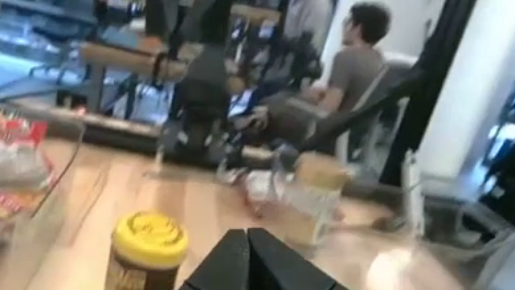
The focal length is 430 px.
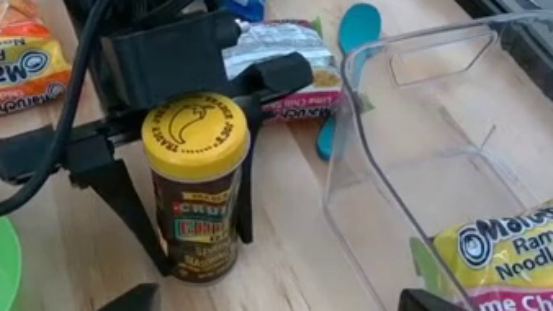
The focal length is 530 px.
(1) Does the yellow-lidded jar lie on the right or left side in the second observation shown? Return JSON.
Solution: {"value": "left"}
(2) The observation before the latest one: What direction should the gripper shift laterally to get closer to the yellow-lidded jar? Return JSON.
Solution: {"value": "left"}
